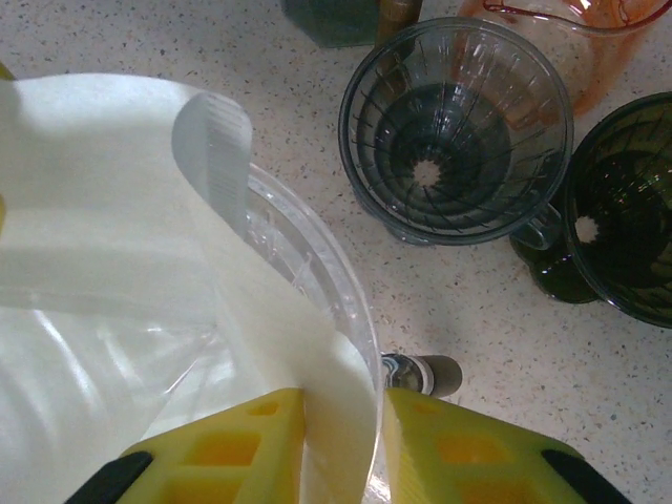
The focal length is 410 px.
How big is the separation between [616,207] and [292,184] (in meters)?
0.199

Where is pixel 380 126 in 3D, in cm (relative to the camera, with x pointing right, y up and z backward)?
(2.3, 6.8, -21.6)

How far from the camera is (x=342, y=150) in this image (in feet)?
0.615

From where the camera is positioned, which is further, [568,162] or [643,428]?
[643,428]

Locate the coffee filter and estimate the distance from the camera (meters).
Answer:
(116,210), 0.096 meters

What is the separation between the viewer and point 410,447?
0.065 meters

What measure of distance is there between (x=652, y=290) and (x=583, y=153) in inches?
3.22

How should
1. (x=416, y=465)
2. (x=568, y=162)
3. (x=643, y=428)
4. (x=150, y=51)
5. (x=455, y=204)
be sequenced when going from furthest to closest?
(x=150, y=51), (x=643, y=428), (x=455, y=204), (x=568, y=162), (x=416, y=465)

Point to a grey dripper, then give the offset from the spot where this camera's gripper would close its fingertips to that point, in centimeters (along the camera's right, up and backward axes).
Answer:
[457, 126], offset (6.7, 10.9, -14.1)

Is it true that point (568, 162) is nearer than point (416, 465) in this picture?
No

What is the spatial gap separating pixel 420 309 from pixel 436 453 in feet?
0.665

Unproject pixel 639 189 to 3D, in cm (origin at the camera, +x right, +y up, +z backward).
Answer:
(16.9, 3.7, -22.7)

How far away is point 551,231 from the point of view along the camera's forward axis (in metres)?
0.191

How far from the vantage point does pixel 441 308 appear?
0.862 ft

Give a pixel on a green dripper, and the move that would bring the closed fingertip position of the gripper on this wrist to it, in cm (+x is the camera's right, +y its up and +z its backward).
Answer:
(620, 210), offset (16.7, 6.2, -14.9)

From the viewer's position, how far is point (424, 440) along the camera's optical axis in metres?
0.067

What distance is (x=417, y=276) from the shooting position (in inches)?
10.41

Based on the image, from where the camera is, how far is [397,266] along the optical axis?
26.5 cm

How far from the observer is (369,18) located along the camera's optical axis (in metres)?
0.273

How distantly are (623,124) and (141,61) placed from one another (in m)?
0.293
